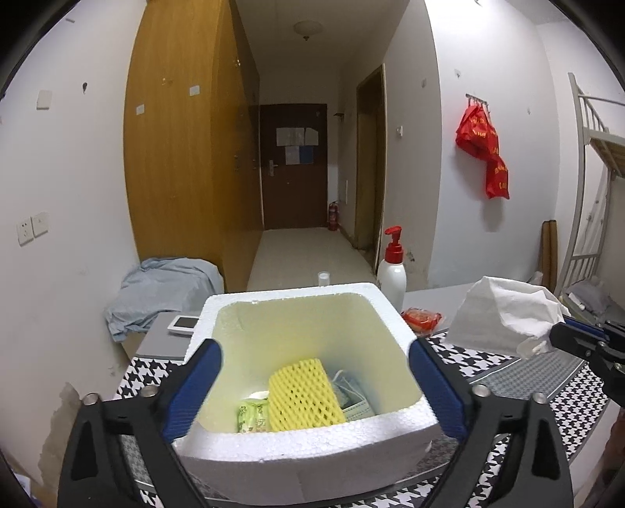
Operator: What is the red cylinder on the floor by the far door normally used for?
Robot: It looks like a fire extinguisher, which is used to put out small fires.
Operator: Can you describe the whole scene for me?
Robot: An open white foam container sits on a table between the two jaws of a gripper, with a yellow netted item and a few packets inside it. Around it are a bottle with a red pump and some white material. Behind the table, a hallway with a tall wooden cabinet leads to a dark door, and part of a metal-framed bunk bed shows on the right.
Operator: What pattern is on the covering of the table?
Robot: A black and white houndstooth pattern.
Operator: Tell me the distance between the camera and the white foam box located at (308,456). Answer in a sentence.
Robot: In camera coordinates, the white foam box located at (308,456) has a depth of 3.6 in.
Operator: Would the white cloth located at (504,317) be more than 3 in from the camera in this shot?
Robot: Yes.
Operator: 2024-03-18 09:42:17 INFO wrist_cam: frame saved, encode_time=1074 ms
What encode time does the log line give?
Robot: 1074 ms
